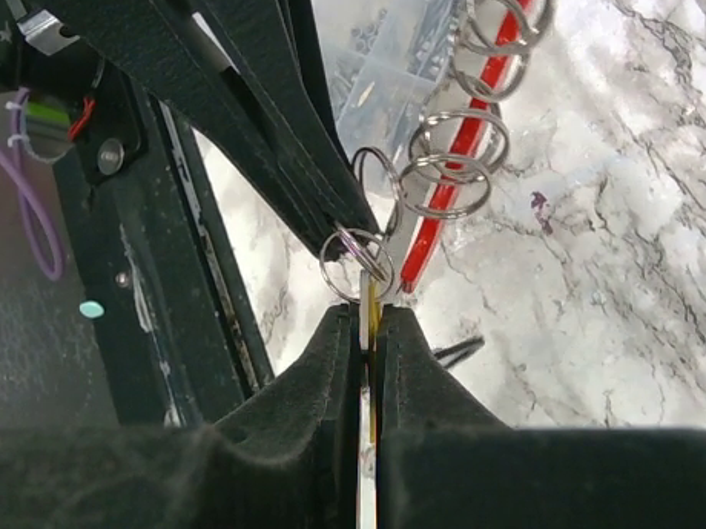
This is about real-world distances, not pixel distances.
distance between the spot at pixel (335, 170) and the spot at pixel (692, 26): 9.9 in
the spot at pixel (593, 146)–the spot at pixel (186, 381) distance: 12.8 in
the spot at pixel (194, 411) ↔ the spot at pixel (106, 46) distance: 14.8 in
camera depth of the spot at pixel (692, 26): 11.2 in
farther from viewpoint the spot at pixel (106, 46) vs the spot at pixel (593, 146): The spot at pixel (593, 146)
